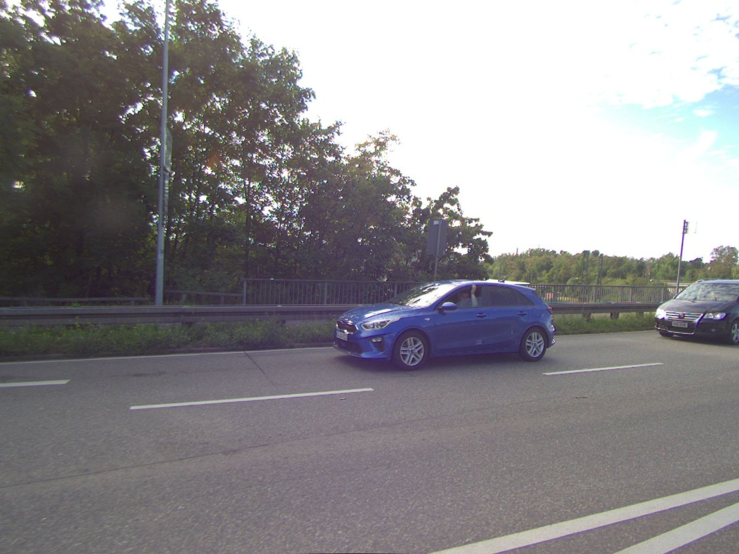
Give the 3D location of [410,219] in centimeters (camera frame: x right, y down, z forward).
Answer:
(140, -192, 1574)

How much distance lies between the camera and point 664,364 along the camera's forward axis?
8.07 m

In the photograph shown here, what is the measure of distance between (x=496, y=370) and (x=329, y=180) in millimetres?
8611

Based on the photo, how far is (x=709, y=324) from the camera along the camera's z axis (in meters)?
11.6

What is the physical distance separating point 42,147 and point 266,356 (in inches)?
366

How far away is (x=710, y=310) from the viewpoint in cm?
1177

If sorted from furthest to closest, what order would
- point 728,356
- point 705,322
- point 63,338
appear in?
point 705,322 → point 728,356 → point 63,338

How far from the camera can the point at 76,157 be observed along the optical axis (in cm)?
1285

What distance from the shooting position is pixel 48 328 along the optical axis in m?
8.12

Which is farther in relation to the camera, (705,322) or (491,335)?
(705,322)

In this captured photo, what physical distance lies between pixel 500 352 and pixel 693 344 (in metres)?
5.44

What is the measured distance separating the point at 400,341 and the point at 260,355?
2.63 metres

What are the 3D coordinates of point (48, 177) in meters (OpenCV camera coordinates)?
(-9.63, -2.88, 13.41)

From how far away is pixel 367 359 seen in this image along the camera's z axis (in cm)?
783

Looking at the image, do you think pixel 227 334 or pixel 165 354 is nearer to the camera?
pixel 165 354

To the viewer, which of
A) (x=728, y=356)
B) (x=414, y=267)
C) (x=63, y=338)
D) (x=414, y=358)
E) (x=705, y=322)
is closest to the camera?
(x=414, y=358)

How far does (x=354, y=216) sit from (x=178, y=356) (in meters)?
7.65

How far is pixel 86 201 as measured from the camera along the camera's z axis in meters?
13.0

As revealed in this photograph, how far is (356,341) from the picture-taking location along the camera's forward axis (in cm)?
791

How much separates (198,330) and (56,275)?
670cm

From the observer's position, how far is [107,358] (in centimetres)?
765

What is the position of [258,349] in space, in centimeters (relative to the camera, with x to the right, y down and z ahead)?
(-213, 135, 870)

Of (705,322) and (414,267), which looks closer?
(705,322)
